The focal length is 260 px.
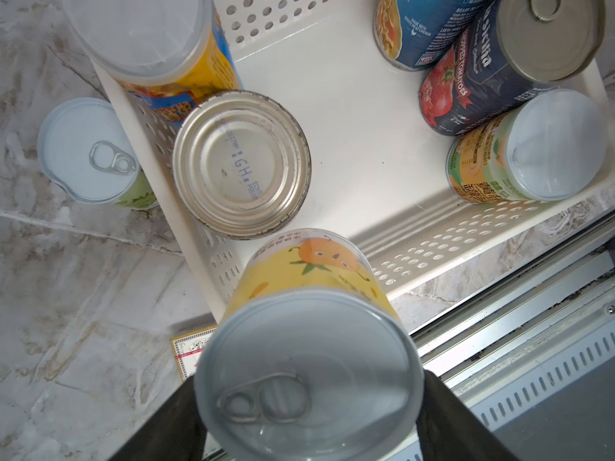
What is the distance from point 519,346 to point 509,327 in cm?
2.3

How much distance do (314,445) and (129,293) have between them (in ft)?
0.826

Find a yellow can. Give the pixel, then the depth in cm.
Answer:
(307, 279), 8.2 cm

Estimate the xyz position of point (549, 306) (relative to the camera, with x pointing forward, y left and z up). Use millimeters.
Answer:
(293, -280, -82)

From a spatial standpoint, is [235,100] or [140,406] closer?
[235,100]

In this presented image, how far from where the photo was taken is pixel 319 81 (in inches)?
10.49

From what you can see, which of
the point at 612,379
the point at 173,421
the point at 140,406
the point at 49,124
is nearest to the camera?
the point at 173,421

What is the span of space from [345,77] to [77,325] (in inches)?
14.10

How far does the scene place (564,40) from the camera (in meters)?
0.173

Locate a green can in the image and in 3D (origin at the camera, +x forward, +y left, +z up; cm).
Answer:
(85, 152), at (20.2, 16.9, 5.6)

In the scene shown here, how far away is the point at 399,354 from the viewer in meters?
0.081

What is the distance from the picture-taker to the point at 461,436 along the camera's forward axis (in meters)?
0.063

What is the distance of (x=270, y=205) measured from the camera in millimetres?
161

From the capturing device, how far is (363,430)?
0.090 m

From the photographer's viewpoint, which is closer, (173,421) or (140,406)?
(173,421)

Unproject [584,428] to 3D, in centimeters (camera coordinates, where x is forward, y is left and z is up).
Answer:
(29.6, -33.1, -22.0)

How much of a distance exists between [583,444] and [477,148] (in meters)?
0.361

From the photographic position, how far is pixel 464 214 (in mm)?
276

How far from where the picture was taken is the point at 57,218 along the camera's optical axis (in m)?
0.258
